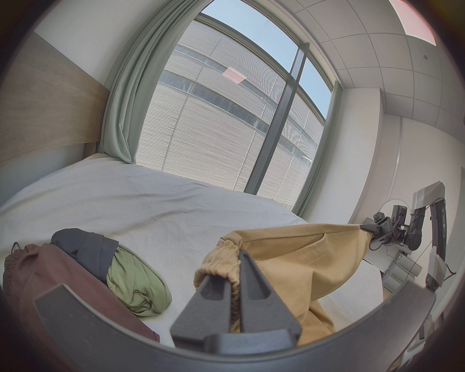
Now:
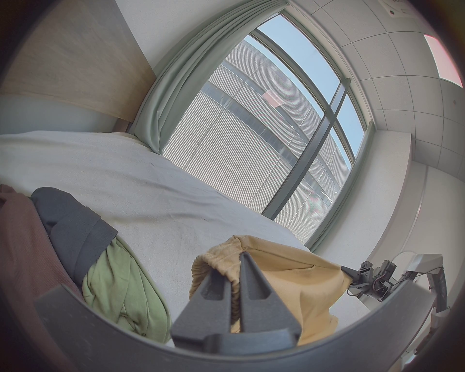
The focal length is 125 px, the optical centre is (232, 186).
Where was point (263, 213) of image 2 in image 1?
[246, 189]
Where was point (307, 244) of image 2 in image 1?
[295, 208]
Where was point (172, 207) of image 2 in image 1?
[154, 210]
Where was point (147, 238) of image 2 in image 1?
[141, 240]
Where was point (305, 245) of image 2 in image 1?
[293, 210]
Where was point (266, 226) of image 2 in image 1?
[248, 202]
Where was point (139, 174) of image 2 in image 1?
[120, 191]
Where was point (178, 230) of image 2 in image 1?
[163, 227]
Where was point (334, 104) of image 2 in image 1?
[294, 71]
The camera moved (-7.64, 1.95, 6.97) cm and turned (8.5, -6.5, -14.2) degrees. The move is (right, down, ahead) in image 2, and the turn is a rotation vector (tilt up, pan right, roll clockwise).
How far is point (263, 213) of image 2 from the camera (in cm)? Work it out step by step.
In image 1: (246, 189)
Lens distortion: small
With the camera's turn undone = (246, 189) rotated by (-8.5, 6.5, 14.2) degrees = (257, 213)
Disparity in x = 257 − 263 = -6 px, too small to triangulate
Depth by eye ≈ 146.9 cm
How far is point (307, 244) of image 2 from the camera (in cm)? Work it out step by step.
In image 1: (295, 208)
Lens distortion: too large to triangulate
Depth by eye ≈ 162.3 cm
